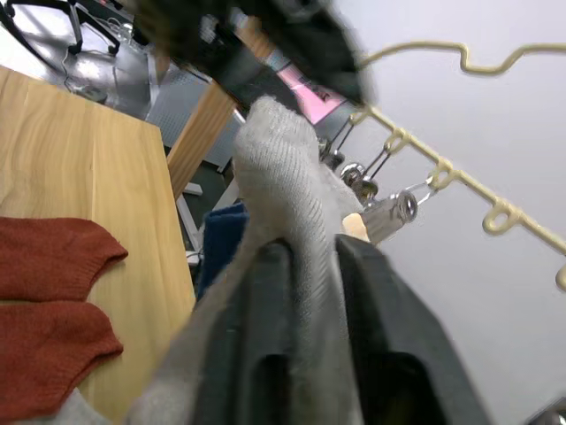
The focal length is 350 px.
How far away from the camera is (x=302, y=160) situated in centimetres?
10.1

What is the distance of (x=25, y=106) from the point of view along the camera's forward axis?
1.336ft

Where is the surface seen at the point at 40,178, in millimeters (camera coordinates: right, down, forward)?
(-251, -33, 352)

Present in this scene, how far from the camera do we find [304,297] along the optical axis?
0.278ft

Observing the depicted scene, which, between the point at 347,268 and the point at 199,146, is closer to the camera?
the point at 347,268

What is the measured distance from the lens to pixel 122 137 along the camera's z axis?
490 mm

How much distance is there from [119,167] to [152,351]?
246 millimetres

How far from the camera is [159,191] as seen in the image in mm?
457

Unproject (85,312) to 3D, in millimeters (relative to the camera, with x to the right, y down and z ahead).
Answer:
(-159, 82, 275)

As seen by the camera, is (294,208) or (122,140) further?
(122,140)

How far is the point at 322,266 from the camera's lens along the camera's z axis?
9.0cm

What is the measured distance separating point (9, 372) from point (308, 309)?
0.243 metres

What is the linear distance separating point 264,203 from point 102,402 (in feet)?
0.778

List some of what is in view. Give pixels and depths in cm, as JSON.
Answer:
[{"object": "grey sock", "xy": [283, 169], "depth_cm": 9.6}]

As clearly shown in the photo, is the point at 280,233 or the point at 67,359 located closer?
the point at 280,233

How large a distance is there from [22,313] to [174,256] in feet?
0.526

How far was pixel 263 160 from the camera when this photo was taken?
0.318ft

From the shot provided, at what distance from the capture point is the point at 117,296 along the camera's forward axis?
0.313 metres
